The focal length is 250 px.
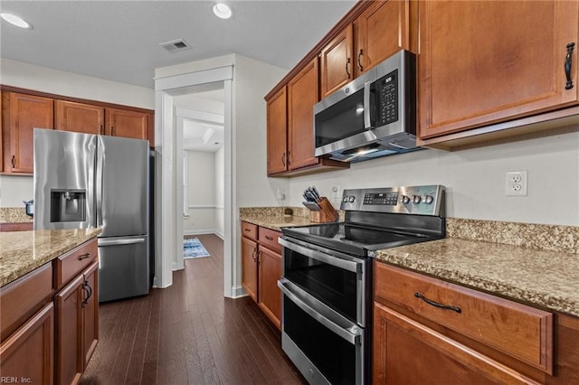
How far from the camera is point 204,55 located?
2898mm

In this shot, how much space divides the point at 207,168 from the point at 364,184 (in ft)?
21.3

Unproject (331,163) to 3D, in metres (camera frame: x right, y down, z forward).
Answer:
(0.35, -0.24, 2.11)

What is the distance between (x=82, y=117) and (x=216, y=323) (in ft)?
9.60

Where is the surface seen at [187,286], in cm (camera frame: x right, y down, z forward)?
(-125, 116, 314)

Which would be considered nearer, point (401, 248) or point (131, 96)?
point (401, 248)

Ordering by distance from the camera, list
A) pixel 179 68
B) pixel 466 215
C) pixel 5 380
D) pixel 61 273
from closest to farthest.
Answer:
pixel 5 380
pixel 61 273
pixel 466 215
pixel 179 68

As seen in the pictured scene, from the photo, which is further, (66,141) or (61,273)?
(66,141)

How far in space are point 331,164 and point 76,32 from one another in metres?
2.75

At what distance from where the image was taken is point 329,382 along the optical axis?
1.27 meters

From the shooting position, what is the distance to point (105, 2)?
2.06 metres

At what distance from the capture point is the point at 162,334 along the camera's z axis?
2043 millimetres

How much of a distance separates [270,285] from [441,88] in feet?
5.93

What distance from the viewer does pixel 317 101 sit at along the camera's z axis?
2.07m

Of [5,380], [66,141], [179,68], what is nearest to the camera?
[5,380]

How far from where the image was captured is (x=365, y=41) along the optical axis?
156cm

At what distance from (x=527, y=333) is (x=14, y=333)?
1.47 metres

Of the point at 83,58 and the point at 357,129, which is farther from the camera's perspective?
the point at 83,58

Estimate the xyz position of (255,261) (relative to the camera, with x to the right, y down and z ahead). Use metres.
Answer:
(-0.32, 0.66, 2.43)

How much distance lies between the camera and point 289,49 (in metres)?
2.77

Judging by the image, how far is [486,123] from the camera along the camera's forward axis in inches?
40.4

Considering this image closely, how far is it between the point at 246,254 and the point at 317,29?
7.72 ft

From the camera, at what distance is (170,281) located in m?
3.20
